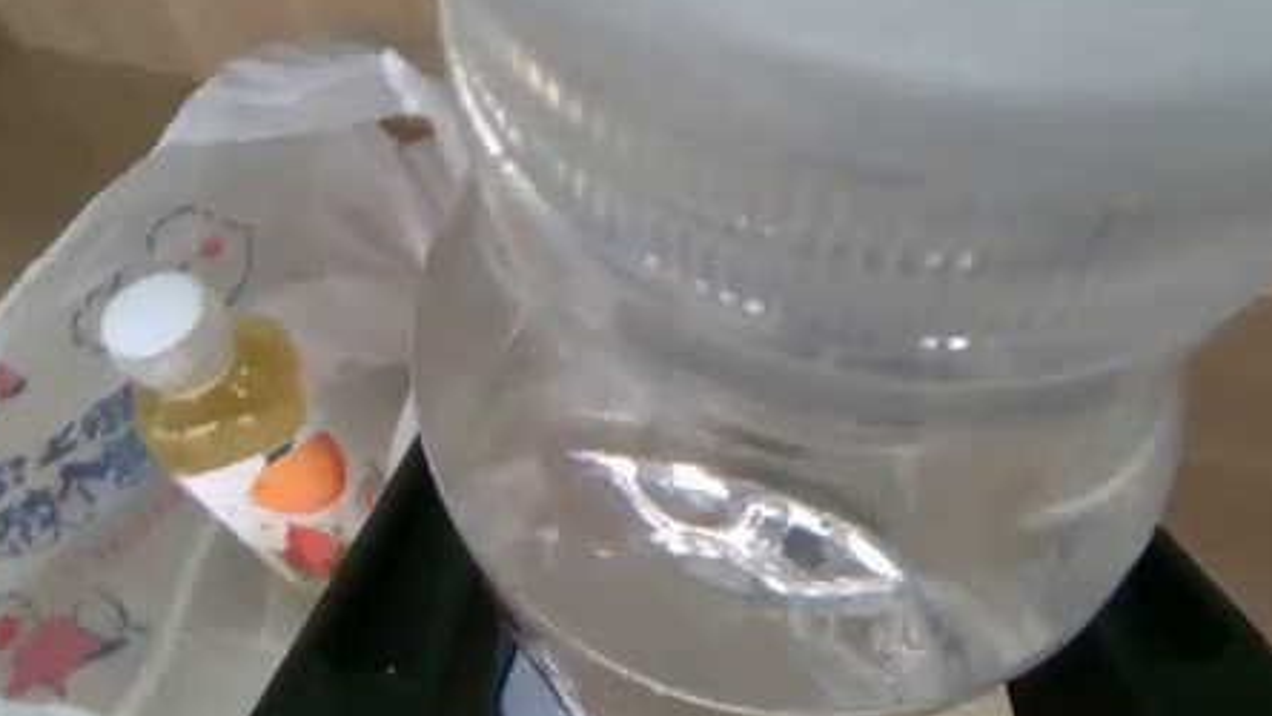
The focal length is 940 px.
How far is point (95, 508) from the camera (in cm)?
46.0
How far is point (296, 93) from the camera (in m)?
0.387
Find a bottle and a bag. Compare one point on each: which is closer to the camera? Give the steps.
Bottle: at (265, 465), depth: about 35.7 cm
Bag: at (55, 628), depth: about 43.8 cm
Compare the depths: 35.7 < 43.8
Closer to the camera: bottle
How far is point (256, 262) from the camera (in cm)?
37.6
